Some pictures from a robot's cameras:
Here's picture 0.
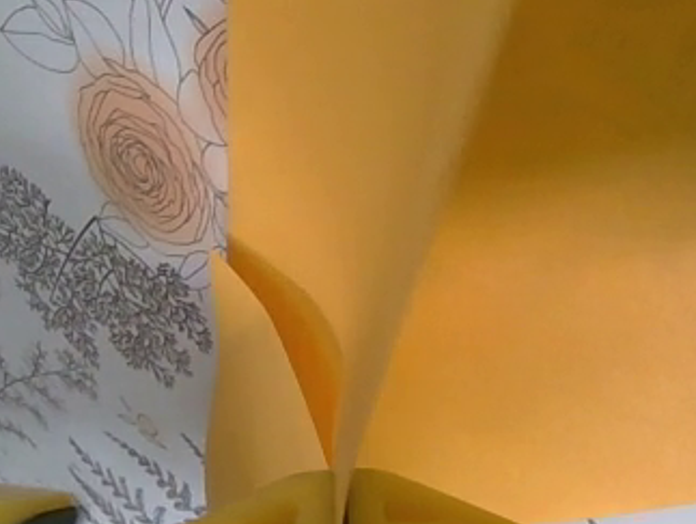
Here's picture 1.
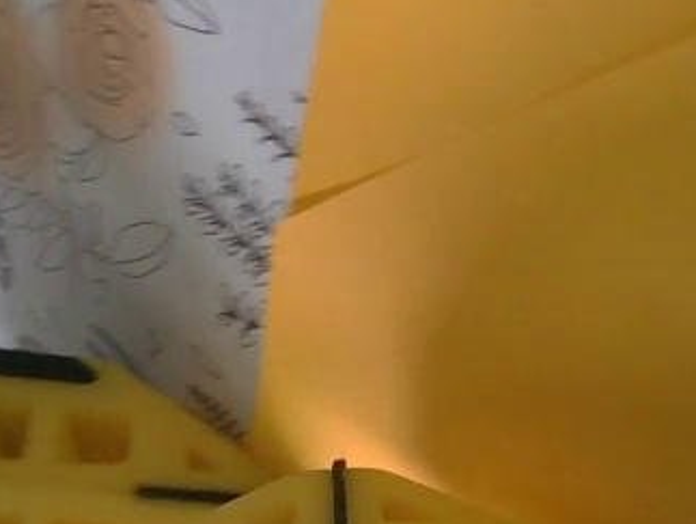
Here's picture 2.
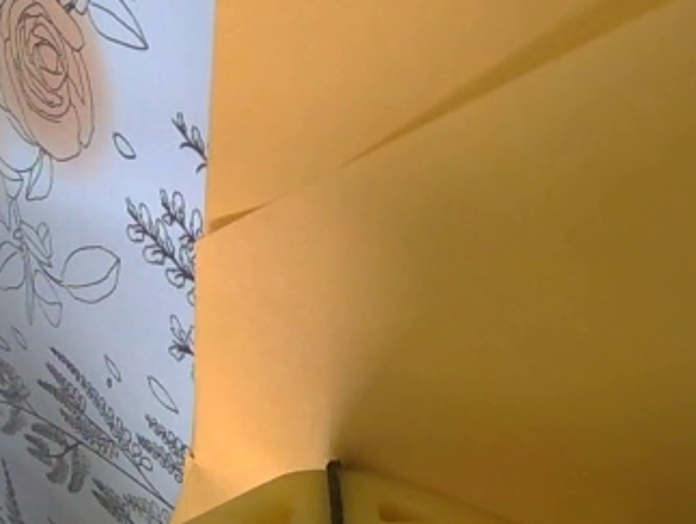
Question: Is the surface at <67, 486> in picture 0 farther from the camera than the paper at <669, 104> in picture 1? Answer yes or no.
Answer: Yes.

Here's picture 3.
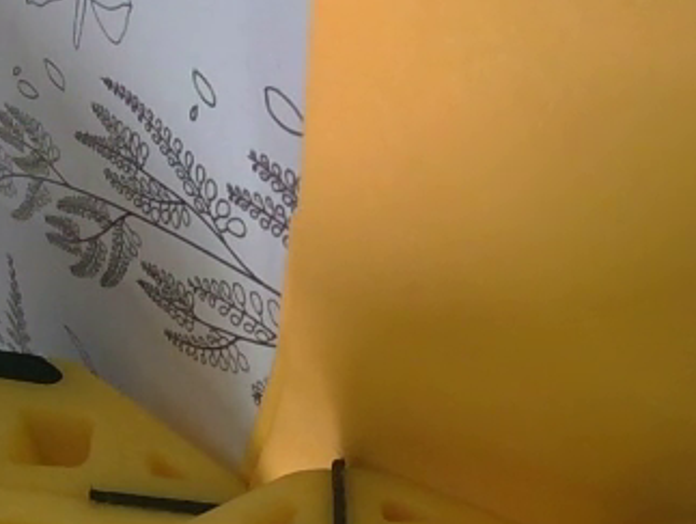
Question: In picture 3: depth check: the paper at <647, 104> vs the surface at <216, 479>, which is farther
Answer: The surface at <216, 479>.

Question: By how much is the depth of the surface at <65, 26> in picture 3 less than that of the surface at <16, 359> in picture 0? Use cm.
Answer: 16.2 centimeters.

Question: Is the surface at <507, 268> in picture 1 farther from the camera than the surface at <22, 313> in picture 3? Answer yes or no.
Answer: No.

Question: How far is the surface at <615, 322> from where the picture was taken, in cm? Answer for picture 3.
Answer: 6.2 centimeters.

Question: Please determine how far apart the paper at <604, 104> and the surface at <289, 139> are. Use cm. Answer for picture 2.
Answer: 3.2 centimeters.

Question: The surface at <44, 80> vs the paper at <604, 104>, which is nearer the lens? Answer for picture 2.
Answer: The paper at <604, 104>.

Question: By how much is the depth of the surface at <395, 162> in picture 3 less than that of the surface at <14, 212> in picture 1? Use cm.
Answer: 9.0 centimeters.

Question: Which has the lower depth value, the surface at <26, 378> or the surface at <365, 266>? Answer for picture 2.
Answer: The surface at <365, 266>.

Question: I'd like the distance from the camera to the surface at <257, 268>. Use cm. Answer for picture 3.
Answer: 9.5 centimeters.

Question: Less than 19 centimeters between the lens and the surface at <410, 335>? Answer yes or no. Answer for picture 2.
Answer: Yes.

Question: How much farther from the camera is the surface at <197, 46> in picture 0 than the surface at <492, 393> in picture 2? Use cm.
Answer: 6.5 centimeters.

